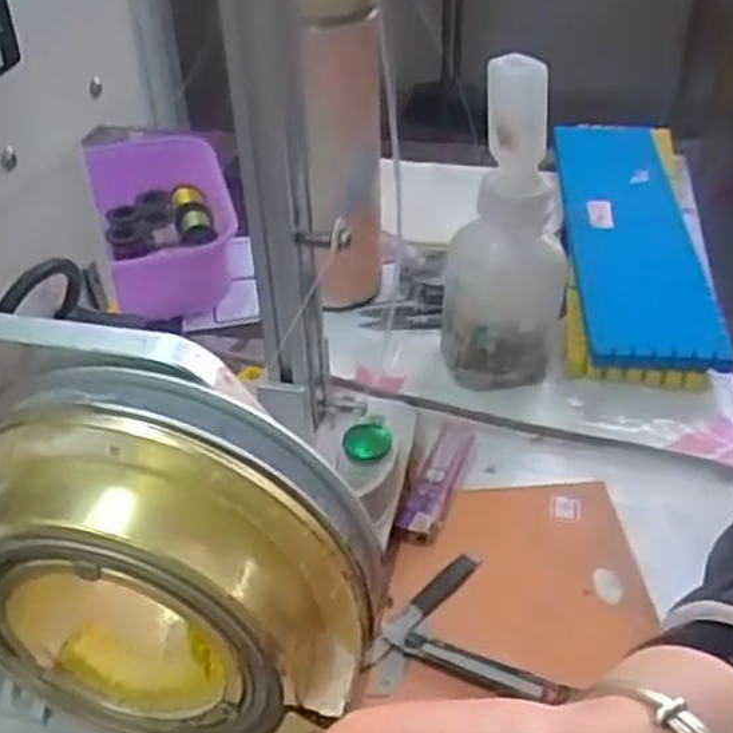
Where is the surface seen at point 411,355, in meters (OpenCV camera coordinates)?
(0.028, -0.007, 0.550)

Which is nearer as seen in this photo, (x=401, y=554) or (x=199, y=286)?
(x=401, y=554)

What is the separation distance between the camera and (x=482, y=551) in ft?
1.40

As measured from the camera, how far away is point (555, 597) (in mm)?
408

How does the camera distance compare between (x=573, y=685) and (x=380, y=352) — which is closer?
(x=573, y=685)

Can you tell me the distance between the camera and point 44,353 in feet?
0.74

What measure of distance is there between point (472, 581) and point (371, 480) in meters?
0.07

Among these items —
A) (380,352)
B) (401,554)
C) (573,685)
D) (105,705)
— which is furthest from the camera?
(380,352)

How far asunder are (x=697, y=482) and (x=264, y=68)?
29.9 cm

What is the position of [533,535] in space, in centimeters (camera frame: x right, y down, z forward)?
(8.2, 8.3, 43.4)

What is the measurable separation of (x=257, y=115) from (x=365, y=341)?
226mm

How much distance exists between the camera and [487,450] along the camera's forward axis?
484mm

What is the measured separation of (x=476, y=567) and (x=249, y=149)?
220mm

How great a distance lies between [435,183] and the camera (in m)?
0.76

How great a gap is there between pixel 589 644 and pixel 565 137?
0.44 m

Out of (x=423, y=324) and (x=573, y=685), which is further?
(x=423, y=324)

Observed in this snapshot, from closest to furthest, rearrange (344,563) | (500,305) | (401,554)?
(344,563) < (401,554) < (500,305)

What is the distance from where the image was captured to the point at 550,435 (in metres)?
0.49

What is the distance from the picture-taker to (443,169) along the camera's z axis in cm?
74.5

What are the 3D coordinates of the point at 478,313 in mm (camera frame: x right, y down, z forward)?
(63, -30, 493)

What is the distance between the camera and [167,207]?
63.6 cm

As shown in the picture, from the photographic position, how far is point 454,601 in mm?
405

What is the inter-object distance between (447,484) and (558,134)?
1.209ft
